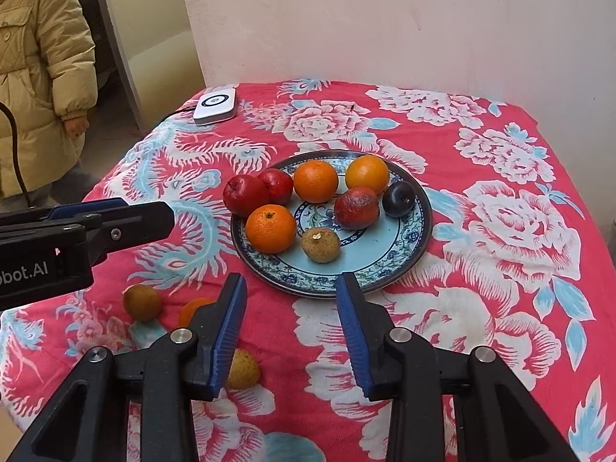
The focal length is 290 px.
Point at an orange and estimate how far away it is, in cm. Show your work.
Position in the image: (269, 227)
Edge pixels: (250, 243), (291, 215)
Size in pixels = sqrt((291 - 250)^2 + (243 - 215)^2) = 50 px
Actual size: about 3.3 cm
Distance = focal length * actual size / size in pixels = 290 * 3.3 / 50 = 19.1 cm
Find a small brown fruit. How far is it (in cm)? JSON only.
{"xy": [144, 305], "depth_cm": 16.3}
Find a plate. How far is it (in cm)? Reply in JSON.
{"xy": [382, 251], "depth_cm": 19.0}
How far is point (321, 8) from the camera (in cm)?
35.4
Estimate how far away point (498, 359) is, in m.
0.06
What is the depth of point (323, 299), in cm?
17.2
